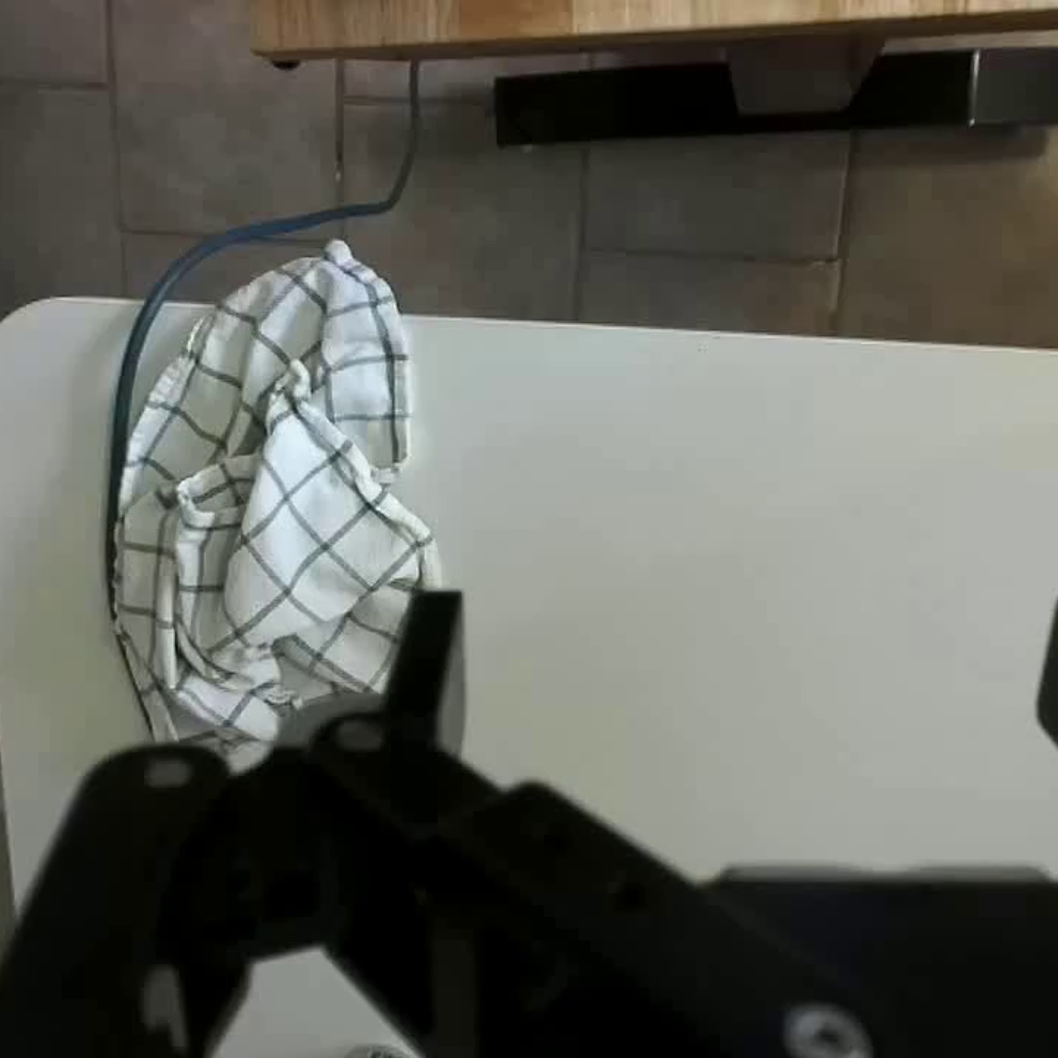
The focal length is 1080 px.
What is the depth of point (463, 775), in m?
0.110
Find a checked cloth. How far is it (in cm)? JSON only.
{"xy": [268, 531], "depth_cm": 60.3}
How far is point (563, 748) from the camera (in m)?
0.675
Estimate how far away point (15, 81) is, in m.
1.379
